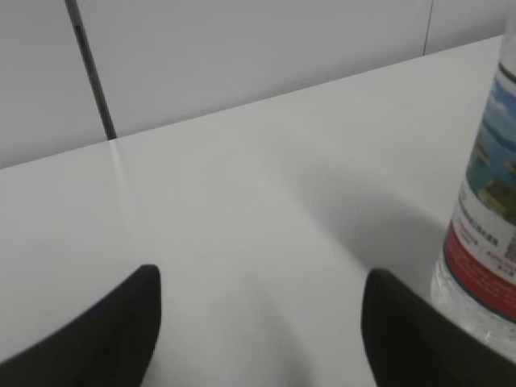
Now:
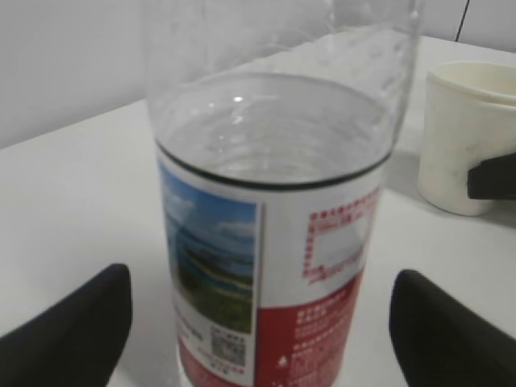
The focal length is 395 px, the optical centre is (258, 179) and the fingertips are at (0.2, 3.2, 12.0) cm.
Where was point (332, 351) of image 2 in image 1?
out of view
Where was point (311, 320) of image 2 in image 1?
out of view
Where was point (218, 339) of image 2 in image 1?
[514, 244]
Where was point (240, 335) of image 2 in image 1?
out of view
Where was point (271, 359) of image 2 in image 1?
out of view
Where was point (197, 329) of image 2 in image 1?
[494, 235]
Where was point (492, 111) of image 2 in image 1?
out of view
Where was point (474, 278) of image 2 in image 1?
out of view
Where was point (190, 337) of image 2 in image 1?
[481, 243]
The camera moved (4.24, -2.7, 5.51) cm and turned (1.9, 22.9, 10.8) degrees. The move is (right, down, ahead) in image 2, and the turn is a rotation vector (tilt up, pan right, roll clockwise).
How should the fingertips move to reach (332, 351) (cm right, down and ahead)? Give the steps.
In image 1: out of view, so can't triangulate
Estimated depth ~ 11.7 cm
Right of the camera = (x - centre x) * depth / focal length = (332 - 258) * 11.7 / 395 = 2.2 cm
Down from the camera = (y - centre y) * depth / focal length = (351 - 179) * 11.7 / 395 = 5.1 cm
From the fingertips = (right, down, depth) - fingertips = (2.2, 5.1, 11.7) - (0.2, 3.2, 12.0) = (2.0, 1.9, -0.3) cm
Would closing now pinch that exact spot? maybe
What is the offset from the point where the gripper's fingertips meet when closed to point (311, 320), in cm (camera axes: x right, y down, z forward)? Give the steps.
In image 1: out of view, so can't triangulate
Estimated depth ~ 10.1 cm
Right of the camera = (x - centre x) * depth / focal length = (311 - 258) * 10.1 / 395 = 1.4 cm
Down from the camera = (y - centre y) * depth / focal length = (320 - 179) * 10.1 / 395 = 3.6 cm
From the fingertips = (right, down, depth) - fingertips = (1.4, 3.6, 10.1) - (0.2, 3.2, 12.0) = (1.2, 0.4, -1.9) cm
Would closing now pinch that exact spot? yes
